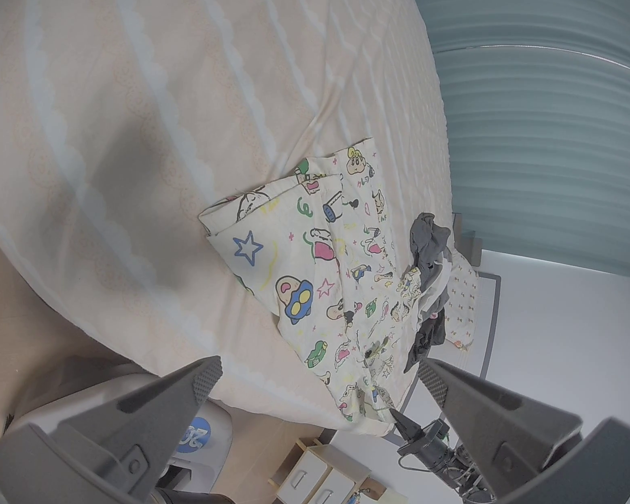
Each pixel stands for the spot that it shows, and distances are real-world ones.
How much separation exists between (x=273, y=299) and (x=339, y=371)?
23.7 cm

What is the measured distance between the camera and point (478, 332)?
1205mm

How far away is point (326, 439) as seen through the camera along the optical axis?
1.147m

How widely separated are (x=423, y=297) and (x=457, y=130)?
1.203 metres

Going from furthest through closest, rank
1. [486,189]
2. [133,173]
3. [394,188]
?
1. [486,189]
2. [394,188]
3. [133,173]

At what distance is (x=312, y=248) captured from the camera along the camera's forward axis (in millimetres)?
209

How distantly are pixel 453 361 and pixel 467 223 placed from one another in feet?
4.047

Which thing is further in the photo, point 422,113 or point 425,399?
point 425,399

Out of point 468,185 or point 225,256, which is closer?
point 225,256

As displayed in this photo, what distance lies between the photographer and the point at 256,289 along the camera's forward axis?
7.03 inches

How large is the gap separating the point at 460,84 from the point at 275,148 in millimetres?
1473

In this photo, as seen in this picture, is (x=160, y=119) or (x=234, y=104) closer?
(x=160, y=119)

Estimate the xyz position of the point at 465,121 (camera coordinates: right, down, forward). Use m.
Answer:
(0.973, -0.857, 1.049)

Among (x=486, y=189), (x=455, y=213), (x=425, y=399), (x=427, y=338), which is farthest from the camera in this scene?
(x=455, y=213)

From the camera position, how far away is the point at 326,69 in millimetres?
223

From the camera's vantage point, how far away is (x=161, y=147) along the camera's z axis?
0.120 metres

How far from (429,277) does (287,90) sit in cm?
68.6

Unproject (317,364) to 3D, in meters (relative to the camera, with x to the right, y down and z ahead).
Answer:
(0.002, 0.164, 0.283)

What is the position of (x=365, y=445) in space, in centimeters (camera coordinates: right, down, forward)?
(31.8, 124.7, 101.6)

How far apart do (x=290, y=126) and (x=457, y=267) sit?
1.550 meters

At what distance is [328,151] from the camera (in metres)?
0.255

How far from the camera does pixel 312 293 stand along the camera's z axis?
0.704 ft

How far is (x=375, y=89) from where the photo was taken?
33.2cm
